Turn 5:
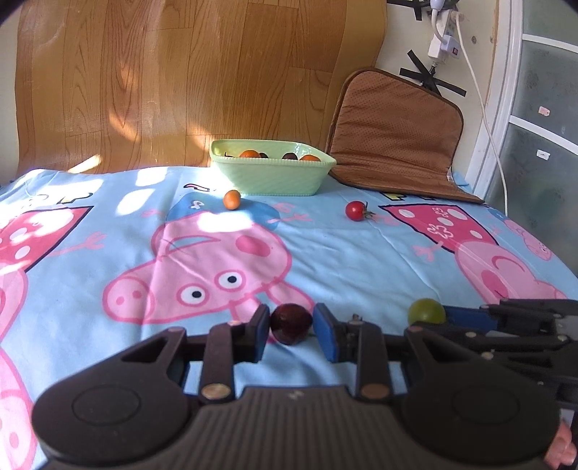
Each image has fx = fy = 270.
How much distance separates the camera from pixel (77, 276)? 17.4 centimetres
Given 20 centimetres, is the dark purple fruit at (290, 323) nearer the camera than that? yes
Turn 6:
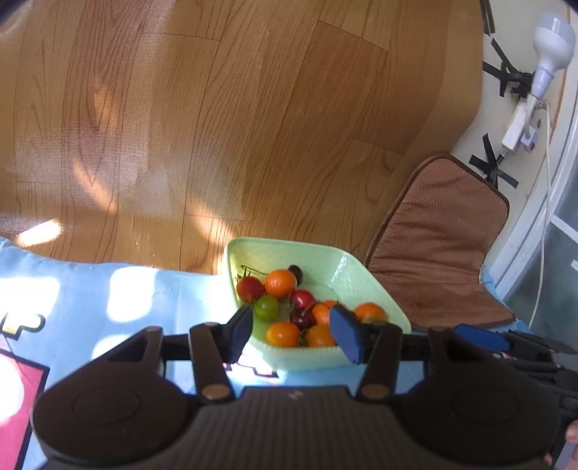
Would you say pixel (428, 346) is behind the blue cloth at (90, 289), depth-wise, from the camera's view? no
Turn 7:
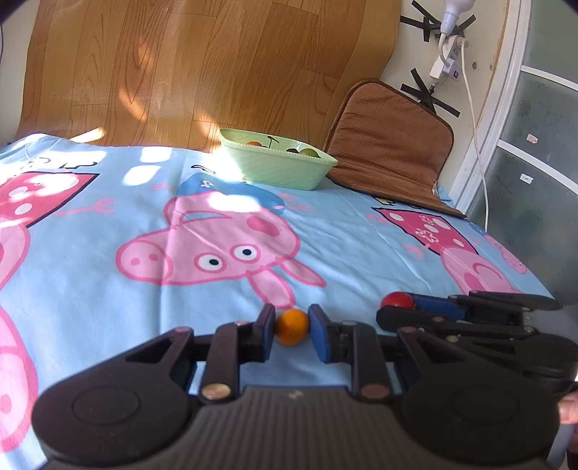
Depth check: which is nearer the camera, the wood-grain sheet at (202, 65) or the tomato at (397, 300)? the tomato
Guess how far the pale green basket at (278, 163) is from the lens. 34.9 centimetres
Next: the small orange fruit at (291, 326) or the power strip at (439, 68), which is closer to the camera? the small orange fruit
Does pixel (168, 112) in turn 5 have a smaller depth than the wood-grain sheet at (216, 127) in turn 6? no
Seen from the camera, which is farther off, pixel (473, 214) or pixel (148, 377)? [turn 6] pixel (473, 214)
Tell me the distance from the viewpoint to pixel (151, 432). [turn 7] 4.1 centimetres
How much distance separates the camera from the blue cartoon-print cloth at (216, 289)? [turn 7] 17.5 centimetres
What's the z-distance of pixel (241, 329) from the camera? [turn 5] 10.7 centimetres
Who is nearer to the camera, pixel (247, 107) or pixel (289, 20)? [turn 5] pixel (289, 20)
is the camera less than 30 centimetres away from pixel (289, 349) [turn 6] yes
